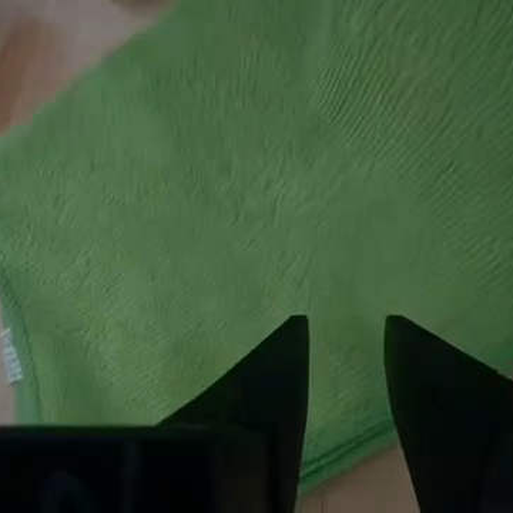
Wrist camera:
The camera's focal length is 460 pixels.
Looking through the wrist camera, on which side of the gripper would you not find the white care label seen at (10, 355): left or right?
Answer: right
Measuring the gap starting at the gripper and ending at the white care label seen at (10, 355), which direction would the ruler point, from the camera's view, left or right?
Answer: left
